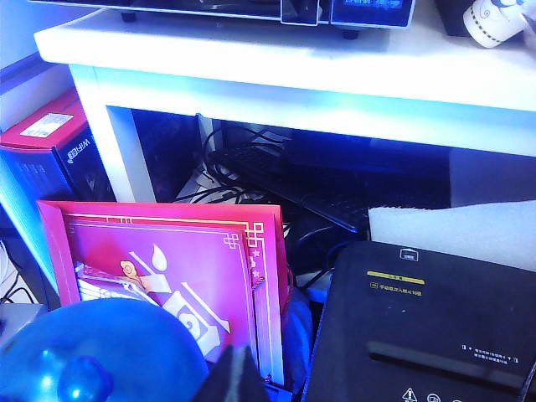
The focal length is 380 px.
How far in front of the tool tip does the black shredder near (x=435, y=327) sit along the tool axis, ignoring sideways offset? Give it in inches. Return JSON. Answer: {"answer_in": 9.2}
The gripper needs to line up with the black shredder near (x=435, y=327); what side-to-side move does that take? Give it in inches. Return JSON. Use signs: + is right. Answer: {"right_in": 7.4}
